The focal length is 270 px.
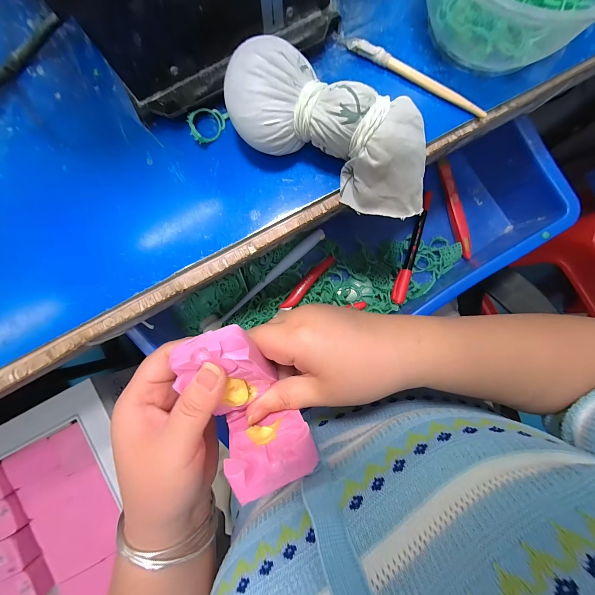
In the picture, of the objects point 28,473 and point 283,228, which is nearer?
point 283,228

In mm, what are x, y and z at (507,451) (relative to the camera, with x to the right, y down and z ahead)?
(116, 85, 151)

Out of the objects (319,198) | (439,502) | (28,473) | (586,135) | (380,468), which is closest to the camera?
(439,502)

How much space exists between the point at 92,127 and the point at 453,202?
36.2cm

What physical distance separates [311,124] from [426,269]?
24.2cm

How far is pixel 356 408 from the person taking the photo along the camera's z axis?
263mm

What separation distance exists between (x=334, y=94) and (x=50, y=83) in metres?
0.222

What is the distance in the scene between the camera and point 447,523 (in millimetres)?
134

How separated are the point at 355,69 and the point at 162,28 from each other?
130mm

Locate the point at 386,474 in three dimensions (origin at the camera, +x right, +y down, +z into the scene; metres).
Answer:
(0.053, 0.105, 0.163)

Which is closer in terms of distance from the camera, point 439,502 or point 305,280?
point 439,502

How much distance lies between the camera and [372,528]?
14.7cm

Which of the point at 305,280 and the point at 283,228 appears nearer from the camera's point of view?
the point at 283,228

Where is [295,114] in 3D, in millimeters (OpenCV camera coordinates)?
(-1, -110, 165)

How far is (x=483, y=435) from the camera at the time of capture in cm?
16.3

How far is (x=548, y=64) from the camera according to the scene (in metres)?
0.197

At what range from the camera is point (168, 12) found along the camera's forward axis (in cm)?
15.0

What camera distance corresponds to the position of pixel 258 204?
0.201 metres

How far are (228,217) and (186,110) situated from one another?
7.7 centimetres

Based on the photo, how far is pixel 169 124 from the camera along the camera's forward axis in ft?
0.675

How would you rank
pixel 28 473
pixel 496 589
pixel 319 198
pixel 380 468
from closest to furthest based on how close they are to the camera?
pixel 496 589
pixel 380 468
pixel 319 198
pixel 28 473

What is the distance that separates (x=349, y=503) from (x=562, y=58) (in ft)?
1.104

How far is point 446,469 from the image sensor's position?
0.150 metres
